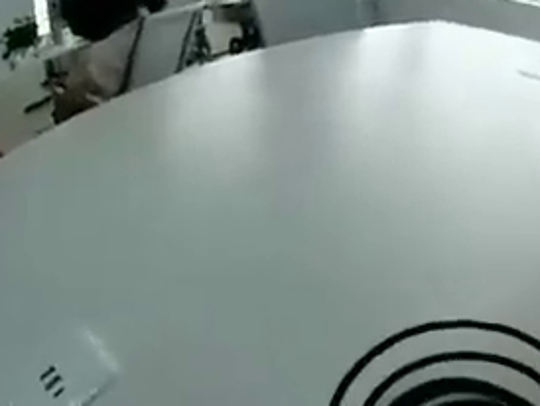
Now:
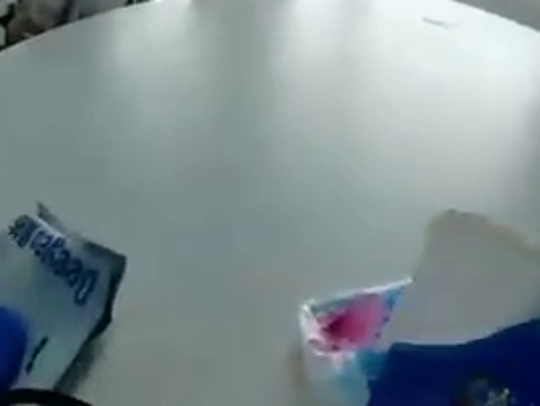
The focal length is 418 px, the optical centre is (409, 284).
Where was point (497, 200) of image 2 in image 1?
out of view
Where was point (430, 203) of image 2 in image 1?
out of view
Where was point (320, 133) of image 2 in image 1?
out of view
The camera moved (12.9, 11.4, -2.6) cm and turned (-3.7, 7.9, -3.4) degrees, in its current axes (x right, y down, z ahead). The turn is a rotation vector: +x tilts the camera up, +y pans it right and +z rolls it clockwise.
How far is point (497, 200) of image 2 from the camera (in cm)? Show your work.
In image 1: out of view, so can't triangulate
Estimated depth ≈ 27.1 cm
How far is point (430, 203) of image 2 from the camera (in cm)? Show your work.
In image 1: out of view, so can't triangulate
Estimated depth ≈ 25.4 cm
